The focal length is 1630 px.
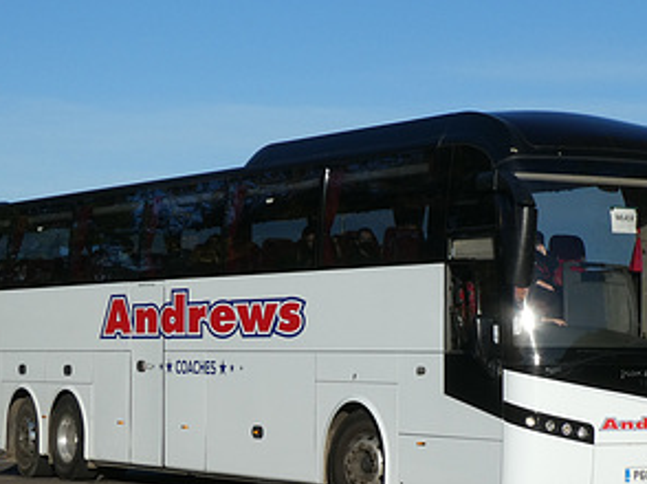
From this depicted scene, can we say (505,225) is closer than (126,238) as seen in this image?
Yes

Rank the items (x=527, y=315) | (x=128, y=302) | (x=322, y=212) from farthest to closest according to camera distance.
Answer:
(x=128, y=302) → (x=322, y=212) → (x=527, y=315)

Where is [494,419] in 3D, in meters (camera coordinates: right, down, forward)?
(1.61, 1.67, 15.25)

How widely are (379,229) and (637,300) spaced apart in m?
2.99

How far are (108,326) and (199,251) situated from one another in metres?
2.48

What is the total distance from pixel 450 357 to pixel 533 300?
123 cm

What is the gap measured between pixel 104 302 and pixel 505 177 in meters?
8.52

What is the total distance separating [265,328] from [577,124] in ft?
15.8

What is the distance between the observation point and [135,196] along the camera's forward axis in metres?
21.8

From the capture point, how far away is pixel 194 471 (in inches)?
808

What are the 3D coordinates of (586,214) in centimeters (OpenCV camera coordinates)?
(251, -26, 1543)

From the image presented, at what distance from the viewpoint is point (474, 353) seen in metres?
15.6

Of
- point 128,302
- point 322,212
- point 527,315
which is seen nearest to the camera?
point 527,315

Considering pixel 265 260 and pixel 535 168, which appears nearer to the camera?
pixel 535 168

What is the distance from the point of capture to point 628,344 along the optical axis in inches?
603

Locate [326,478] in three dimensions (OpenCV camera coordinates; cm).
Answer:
(3, 262, 1794)

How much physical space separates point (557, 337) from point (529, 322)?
32cm

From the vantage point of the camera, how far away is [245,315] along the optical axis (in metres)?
19.3

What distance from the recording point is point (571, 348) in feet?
49.6

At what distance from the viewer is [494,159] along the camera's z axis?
1553cm

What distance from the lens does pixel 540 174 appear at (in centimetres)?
1537

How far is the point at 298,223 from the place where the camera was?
60.8ft

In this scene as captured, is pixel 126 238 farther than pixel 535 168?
Yes
